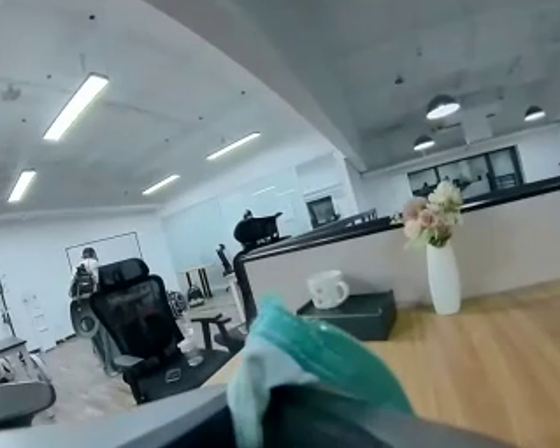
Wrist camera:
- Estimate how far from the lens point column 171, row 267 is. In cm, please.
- about 567.5 cm
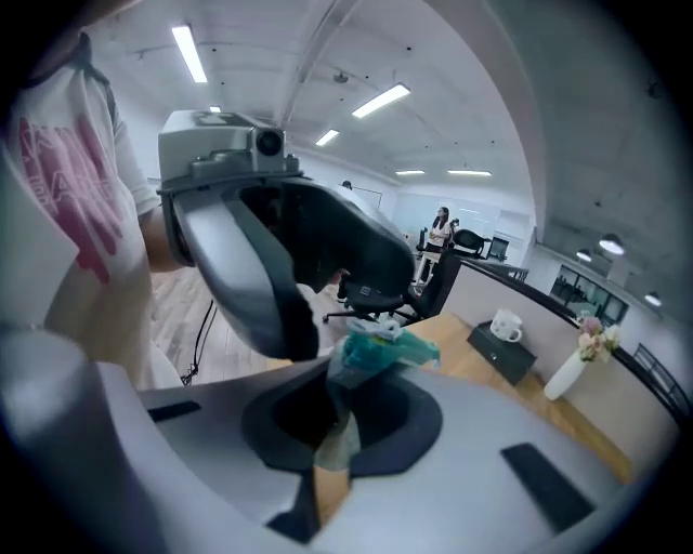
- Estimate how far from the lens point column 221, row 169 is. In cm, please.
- about 8.6 cm
